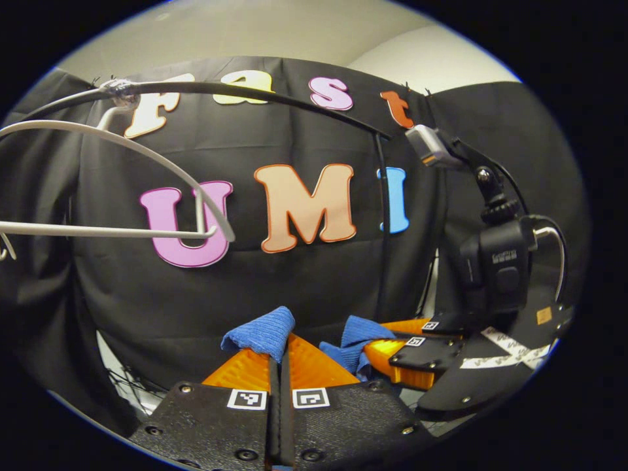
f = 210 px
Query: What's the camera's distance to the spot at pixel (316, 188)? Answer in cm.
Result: 60.3 centimetres
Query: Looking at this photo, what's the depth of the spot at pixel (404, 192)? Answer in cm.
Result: 75.0 centimetres
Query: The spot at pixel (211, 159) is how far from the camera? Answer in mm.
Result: 499 millimetres
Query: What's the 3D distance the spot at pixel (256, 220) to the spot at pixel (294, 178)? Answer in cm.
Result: 17.3 centimetres
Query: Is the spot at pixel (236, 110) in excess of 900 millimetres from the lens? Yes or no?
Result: no
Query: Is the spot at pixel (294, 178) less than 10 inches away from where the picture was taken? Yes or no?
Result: no
